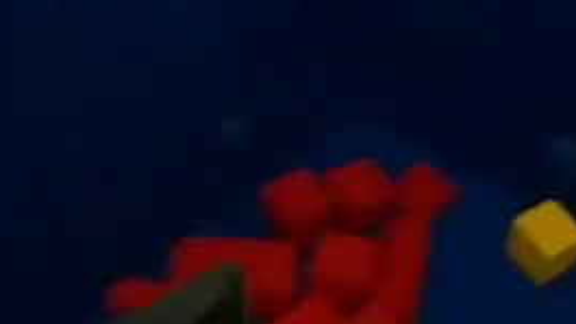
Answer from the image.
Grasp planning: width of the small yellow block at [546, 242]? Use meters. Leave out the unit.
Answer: 0.041
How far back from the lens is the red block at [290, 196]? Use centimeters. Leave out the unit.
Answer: 39.6
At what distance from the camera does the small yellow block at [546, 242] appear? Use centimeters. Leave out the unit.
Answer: 39.0
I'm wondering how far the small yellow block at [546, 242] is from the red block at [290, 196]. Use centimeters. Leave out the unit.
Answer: 14.5
